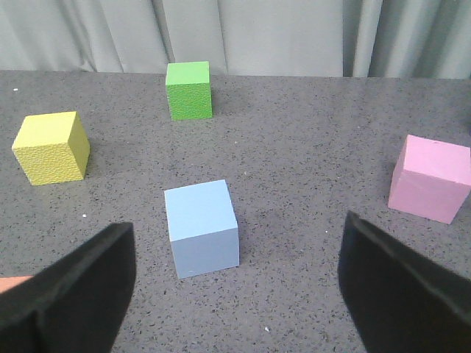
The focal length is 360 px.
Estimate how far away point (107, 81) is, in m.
0.62
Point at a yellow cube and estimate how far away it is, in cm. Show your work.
Position in the image: (51, 146)
Opposite edges: (14, 153), (88, 143)
Span in the image = sqrt((88 - 14)^2 + (153 - 143)^2) = 75 px
True span: about 8.7 cm
Depth = focal length * true span / span in the image = 360 * 8.7 / 75 = 41.8 cm
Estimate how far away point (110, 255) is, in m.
0.09
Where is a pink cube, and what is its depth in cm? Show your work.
Position in the image: (430, 185)
Opposite edges: (424, 216), (440, 141)
Span in the image = sqrt((440 - 424)^2 + (216 - 141)^2) = 77 px
True span: about 8.1 cm
Depth = focal length * true span / span in the image = 360 * 8.1 / 77 = 37.9 cm
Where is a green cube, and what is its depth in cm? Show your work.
Position in the image: (187, 82)
Opposite edges: (186, 63), (190, 118)
Span in the image = sqrt((190 - 186)^2 + (118 - 63)^2) = 55 px
True span: about 8.1 cm
Depth = focal length * true span / span in the image = 360 * 8.1 / 55 = 53.0 cm
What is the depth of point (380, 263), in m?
0.09
